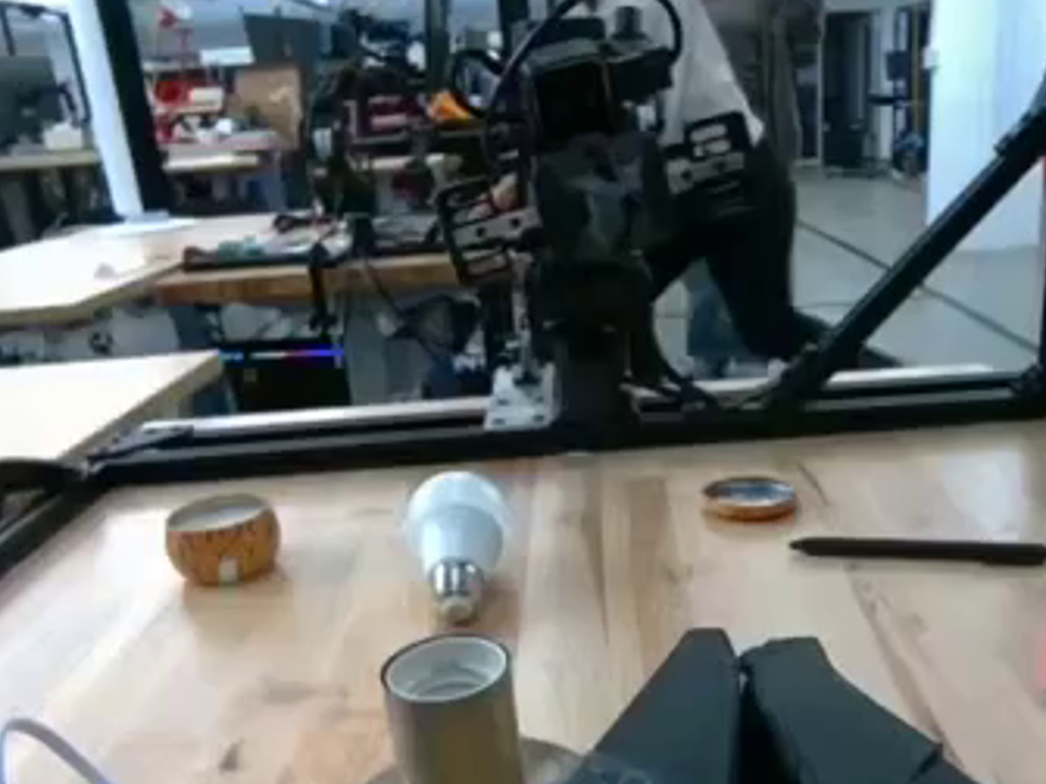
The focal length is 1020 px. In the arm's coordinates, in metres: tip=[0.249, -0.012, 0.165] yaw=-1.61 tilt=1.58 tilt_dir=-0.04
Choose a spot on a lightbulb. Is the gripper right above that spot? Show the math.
Lightbulb: pixel (460, 513)
Spot straight below the gripper: below the picture
Offset right in the picture ≈ -0.119 m
Offset up in the picture ≈ 0.397 m
Picture right, in the arm's axes = (cos(yaw), sin(yaw)) = (cos(-1.61), sin(-1.61)) = (-0.039, -0.999)
Picture up, in the arm's axes = (-sin(yaw), cos(yaw)) = (0.999, -0.039)
Move = offset right · picture right + offset up · picture up = -0.119 · (-0.039, -0.999) + 0.397 · (0.999, -0.039) = (0.401, 0.103) m
Goal = tip + move = (0.249, -0.012) + (0.401, 0.103) = (0.650, 0.091) m
Length of the move = √(0.401² + 0.103²) = 0.414 m
Lined up (within 0.02 m)? 0.414 ≥ 0.02, so no
